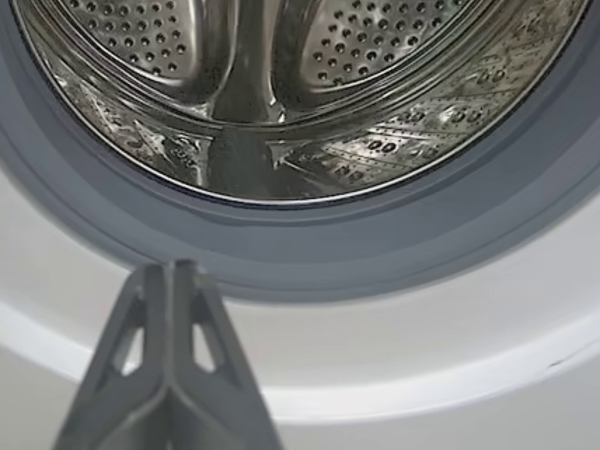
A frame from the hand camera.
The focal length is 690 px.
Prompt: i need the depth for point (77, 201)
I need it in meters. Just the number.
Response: 0.355

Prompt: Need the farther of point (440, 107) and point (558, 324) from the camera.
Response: point (440, 107)

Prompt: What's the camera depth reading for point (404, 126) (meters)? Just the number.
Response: 0.714

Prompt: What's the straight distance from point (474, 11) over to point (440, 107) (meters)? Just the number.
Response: 0.100

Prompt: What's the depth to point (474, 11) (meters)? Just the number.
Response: 0.718

